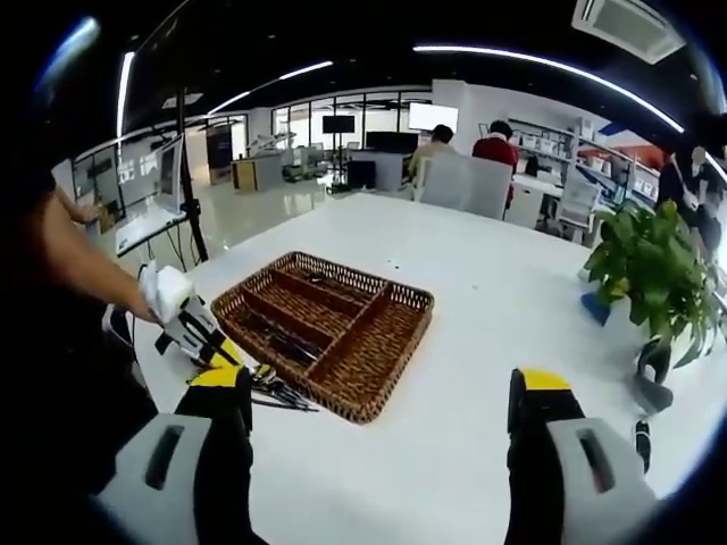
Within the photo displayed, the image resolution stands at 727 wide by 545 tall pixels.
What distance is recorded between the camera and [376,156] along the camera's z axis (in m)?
4.21

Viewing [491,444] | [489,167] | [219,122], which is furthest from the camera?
[219,122]

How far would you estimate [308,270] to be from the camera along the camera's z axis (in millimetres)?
549

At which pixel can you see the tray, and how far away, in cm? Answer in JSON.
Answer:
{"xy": [375, 341], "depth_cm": 38.6}

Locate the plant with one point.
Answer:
[653, 267]

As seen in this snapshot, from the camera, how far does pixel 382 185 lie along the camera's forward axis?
14.481 ft

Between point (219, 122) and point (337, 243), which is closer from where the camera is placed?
point (337, 243)

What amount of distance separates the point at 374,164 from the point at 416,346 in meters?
4.40

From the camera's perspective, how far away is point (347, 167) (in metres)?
4.45

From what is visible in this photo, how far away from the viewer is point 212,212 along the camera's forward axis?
3546mm

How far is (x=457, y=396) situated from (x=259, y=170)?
17.156 ft

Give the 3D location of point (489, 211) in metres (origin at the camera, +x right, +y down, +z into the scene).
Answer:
(0.549, -0.261, 1.065)

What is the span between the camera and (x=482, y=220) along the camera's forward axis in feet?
3.23

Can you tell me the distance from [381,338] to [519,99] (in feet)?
17.11

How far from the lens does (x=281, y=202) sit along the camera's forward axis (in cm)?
391.8

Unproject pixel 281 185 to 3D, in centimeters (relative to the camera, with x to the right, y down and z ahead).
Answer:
(-218.3, -181.6, 496.6)

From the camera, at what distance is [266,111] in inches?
206.49

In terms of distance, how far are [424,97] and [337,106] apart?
2.22 metres

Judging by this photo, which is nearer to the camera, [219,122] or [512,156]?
[512,156]

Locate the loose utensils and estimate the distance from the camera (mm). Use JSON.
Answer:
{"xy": [278, 394], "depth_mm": 285}
